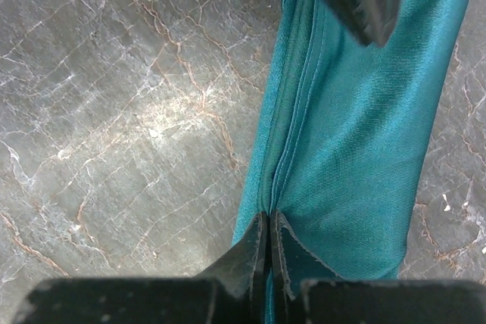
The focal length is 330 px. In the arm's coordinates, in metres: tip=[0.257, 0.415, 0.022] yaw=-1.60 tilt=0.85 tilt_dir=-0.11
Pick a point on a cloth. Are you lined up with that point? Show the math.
Cloth: at (351, 96)
Spot straight below the gripper: (267, 215)
Offset right in the picture ≈ 0.037 m
Offset up in the picture ≈ 0.056 m
Picture right, in the arm's axes = (cos(yaw), sin(yaw)) = (cos(-1.60), sin(-1.60)) = (-0.029, -1.000)
Picture up, in the arm's axes = (-sin(yaw), cos(yaw)) = (1.000, -0.029)
Move = offset right × picture right + offset up × picture up = 0.037 × (-0.029, -1.000) + 0.056 × (1.000, -0.029) = (0.055, -0.039) m
New position = tip + move = (0.257, 0.415) + (0.055, -0.039) = (0.312, 0.376) m
Distance to move = √(0.055² + (-0.039)²) = 0.067 m
Lined up (within 0.02 m)? 0.067 ≥ 0.02, so no
